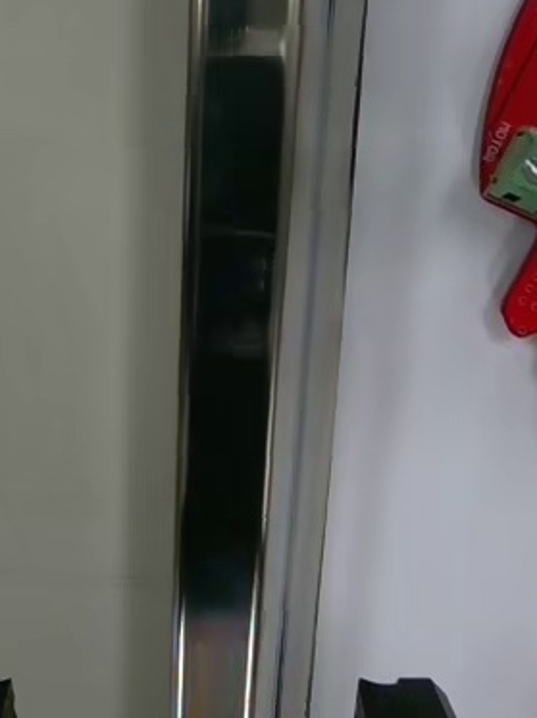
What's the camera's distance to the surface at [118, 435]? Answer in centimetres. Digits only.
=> 12.8
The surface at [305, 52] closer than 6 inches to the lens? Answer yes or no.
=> Yes.
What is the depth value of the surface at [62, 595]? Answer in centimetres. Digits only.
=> 13.8
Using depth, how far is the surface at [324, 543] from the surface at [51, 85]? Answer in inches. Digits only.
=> 3.4
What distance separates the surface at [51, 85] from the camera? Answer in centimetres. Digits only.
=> 10.9
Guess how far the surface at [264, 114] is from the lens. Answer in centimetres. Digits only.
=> 8.2
